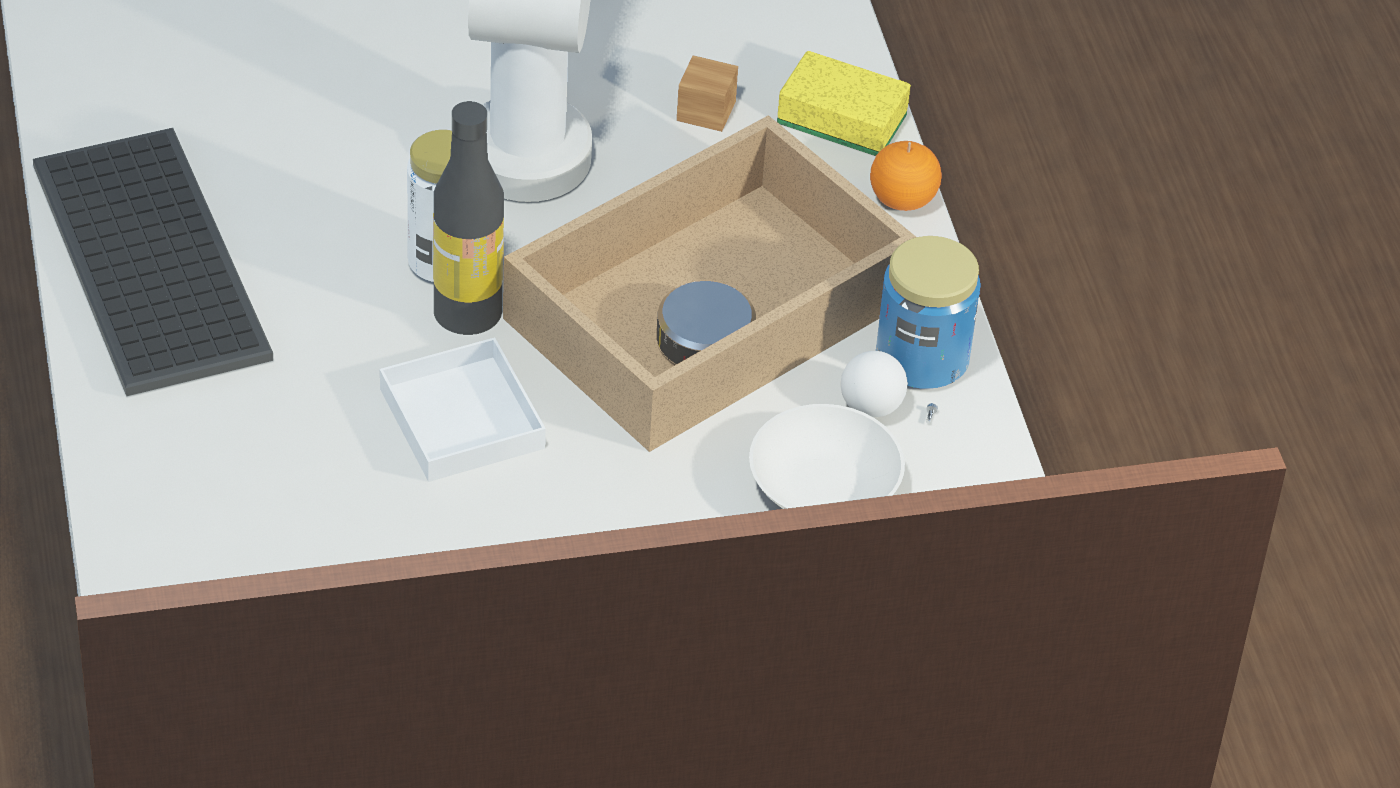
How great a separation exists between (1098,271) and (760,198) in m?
1.29

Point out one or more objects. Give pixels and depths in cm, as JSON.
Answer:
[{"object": "block", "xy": [707, 93], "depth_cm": 346.7}, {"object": "can", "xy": [699, 317], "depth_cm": 327.4}]

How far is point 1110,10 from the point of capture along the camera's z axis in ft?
16.36

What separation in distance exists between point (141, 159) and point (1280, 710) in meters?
1.48

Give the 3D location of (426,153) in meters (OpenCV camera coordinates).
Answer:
(-0.234, -0.206, 3.257)

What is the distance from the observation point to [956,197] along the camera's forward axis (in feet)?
15.49

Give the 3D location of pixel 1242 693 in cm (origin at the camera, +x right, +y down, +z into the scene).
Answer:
(59.7, 33.0, 419.3)

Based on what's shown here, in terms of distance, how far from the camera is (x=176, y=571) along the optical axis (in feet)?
10.16

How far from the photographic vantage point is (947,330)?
3.23 m

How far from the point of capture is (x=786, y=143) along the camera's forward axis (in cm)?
337.9

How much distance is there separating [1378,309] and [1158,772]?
186.0 cm

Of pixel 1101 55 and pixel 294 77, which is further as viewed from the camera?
pixel 1101 55

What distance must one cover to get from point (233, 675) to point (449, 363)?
0.74 meters

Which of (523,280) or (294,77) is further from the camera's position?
(294,77)

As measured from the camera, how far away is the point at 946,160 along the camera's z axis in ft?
15.65

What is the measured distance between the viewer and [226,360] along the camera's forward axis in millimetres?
3243

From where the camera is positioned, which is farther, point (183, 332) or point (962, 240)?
point (962, 240)

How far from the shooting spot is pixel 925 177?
3.40 m
